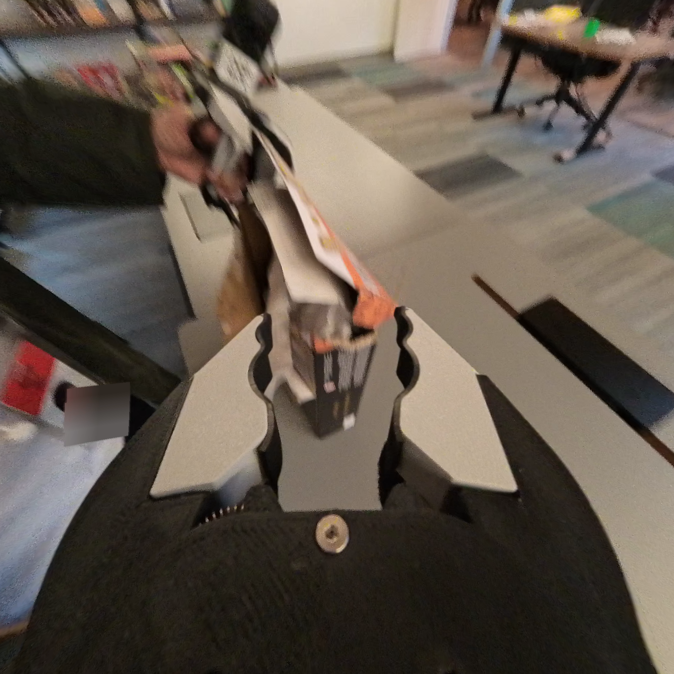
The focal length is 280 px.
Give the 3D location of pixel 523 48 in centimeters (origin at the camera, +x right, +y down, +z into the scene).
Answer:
(154.0, -238.1, 233.8)

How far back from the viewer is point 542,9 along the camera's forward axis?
3.29 metres

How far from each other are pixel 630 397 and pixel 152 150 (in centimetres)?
75.6

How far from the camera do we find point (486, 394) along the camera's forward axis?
3.31 inches

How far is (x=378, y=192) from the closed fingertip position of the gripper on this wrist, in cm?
83.0

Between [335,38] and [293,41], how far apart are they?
0.59m

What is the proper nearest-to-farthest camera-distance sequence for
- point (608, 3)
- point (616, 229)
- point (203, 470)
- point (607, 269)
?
point (203, 470)
point (607, 269)
point (616, 229)
point (608, 3)

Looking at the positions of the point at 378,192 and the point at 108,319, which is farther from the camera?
the point at 108,319

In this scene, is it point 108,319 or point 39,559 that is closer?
point 39,559

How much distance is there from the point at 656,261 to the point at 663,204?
759 mm

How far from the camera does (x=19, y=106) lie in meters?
0.28

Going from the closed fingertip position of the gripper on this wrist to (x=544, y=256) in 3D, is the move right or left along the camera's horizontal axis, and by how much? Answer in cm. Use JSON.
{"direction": "right", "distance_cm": 129.7}

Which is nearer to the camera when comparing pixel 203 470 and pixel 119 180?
pixel 203 470

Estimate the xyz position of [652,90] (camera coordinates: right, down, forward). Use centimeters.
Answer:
(367.1, -286.9, 329.5)

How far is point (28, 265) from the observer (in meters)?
1.71

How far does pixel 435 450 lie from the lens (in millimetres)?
68

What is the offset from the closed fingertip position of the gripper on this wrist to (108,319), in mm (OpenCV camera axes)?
(-1197, -76, 1333)

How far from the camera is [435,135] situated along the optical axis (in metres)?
2.72

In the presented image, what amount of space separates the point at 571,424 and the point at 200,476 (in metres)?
0.54

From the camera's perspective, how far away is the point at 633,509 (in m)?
0.37

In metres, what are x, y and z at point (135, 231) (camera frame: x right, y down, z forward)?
(-1.350, -0.704, 1.893)

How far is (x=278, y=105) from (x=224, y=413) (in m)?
1.58

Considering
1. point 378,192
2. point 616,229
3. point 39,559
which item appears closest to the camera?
point 39,559

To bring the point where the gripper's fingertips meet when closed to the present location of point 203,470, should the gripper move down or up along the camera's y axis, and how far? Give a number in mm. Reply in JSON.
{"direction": "down", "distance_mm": 44}

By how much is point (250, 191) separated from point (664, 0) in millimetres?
5461

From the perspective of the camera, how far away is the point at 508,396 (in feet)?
1.49

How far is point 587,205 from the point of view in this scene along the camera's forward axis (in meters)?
2.07
